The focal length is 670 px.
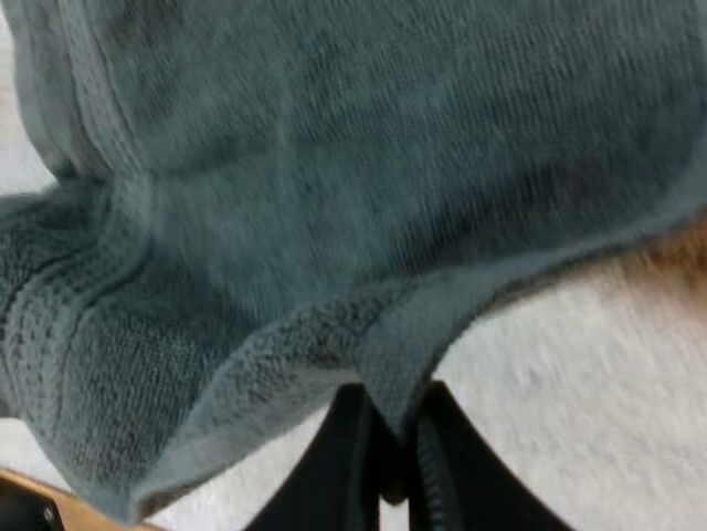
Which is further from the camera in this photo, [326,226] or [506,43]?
[326,226]

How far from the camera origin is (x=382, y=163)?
0.496ft

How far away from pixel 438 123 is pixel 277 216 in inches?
1.98

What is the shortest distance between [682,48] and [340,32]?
0.069 metres

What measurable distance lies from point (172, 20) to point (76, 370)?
0.091 metres

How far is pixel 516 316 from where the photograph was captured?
20.0 centimetres

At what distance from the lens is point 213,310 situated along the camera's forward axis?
17.4 centimetres

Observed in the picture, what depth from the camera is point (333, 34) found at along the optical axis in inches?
5.87

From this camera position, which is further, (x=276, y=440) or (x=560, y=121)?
(x=276, y=440)

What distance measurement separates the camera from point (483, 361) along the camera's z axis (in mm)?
211

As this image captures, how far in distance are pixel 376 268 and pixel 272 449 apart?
15.5 cm

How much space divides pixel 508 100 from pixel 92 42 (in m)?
0.114

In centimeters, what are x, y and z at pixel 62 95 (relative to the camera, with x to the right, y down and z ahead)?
(-8.6, -5.2, 19.5)

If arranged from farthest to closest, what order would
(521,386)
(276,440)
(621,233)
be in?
1. (276,440)
2. (521,386)
3. (621,233)

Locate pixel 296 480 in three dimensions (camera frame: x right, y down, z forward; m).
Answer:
(-0.005, 0.017, 0.056)

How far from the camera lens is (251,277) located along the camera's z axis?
174mm

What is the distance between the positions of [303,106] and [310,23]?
0.018m

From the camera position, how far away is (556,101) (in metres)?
0.126

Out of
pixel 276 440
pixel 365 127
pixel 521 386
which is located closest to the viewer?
pixel 365 127

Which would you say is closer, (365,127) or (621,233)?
(621,233)

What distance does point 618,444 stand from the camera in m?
0.193

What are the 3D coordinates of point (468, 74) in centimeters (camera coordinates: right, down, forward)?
(2.1, -4.0, 13.5)

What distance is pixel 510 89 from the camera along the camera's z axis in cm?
13.0
